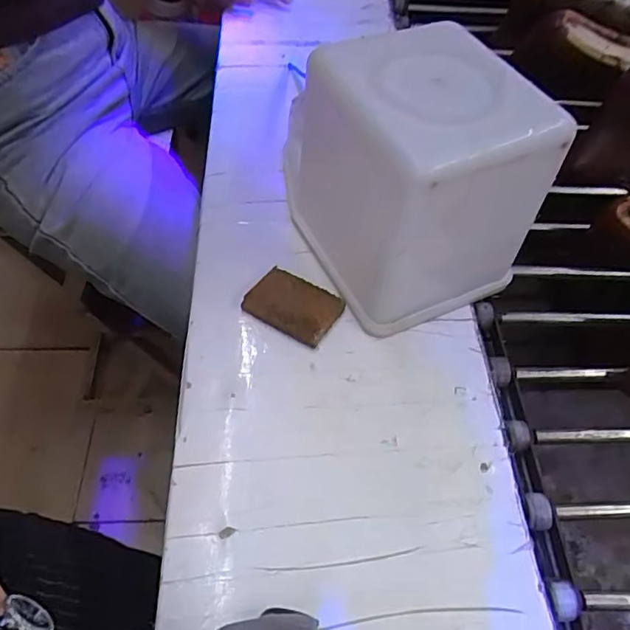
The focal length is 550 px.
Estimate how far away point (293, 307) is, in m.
0.44
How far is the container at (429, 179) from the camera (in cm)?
42.6
